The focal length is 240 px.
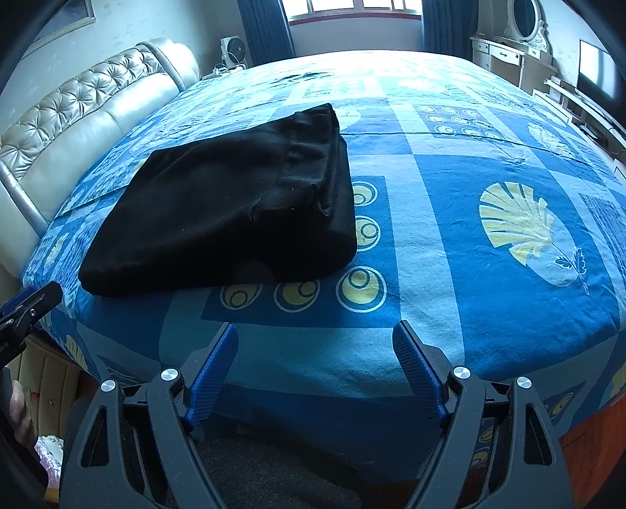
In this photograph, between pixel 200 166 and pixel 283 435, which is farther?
pixel 200 166

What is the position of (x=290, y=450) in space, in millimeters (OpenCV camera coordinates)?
(-16, 115, 115)

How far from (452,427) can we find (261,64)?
10.461 ft

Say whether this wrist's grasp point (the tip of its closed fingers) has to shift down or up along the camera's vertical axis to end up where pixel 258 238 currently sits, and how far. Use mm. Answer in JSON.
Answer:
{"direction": "up", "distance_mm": 52}

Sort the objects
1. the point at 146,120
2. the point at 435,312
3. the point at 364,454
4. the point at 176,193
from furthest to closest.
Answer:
the point at 146,120, the point at 176,193, the point at 435,312, the point at 364,454

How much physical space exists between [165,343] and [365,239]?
7.21 inches

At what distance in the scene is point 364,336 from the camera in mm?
142

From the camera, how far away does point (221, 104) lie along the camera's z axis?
0.574m

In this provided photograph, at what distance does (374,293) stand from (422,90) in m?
0.522

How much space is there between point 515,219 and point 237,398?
27.9 cm

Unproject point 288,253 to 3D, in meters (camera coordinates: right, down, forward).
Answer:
(-0.019, -0.007, 0.156)

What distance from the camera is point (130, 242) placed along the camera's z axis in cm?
17.8

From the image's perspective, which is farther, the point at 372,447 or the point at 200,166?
the point at 200,166

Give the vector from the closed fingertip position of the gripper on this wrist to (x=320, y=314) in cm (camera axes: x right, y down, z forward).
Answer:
(0.1, -0.3, 2.7)

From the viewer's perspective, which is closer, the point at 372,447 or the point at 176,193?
the point at 372,447

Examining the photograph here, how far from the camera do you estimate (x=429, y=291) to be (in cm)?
15.1

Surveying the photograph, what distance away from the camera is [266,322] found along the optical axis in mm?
159

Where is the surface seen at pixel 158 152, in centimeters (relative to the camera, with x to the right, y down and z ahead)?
(-23.5, -16.5, 27.2)

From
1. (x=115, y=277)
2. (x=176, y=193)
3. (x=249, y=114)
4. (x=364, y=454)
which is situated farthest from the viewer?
(x=249, y=114)

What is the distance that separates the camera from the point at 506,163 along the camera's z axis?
0.708 ft

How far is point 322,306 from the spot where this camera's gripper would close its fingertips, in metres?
0.031

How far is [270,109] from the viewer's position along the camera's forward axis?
42.5cm

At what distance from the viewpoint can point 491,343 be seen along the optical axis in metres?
0.119

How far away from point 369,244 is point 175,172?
225mm

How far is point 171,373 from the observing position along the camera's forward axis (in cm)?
6.8

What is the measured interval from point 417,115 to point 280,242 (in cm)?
33.3

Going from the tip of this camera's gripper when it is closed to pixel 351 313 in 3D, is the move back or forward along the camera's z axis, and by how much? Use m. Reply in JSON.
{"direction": "forward", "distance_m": 0.023}
